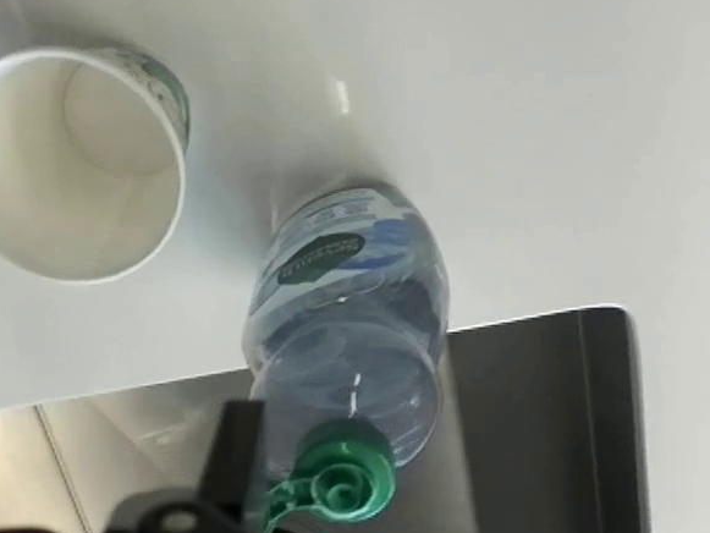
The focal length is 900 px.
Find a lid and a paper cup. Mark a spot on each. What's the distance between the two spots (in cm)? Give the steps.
Lid: at (336, 487), depth ≈ 25.5 cm
Paper cup: at (65, 128), depth ≈ 42.3 cm
Offset in the image plane ≈ 19.2 cm
Depth offset = 42.3 - 25.5 = 16.8 cm
Total distance = √(offset in the image plane² + depth offset²) = √(19.2² + 16.8²) = 25.5 cm
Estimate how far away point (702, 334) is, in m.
0.477
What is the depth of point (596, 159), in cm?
43.7
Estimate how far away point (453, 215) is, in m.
0.450
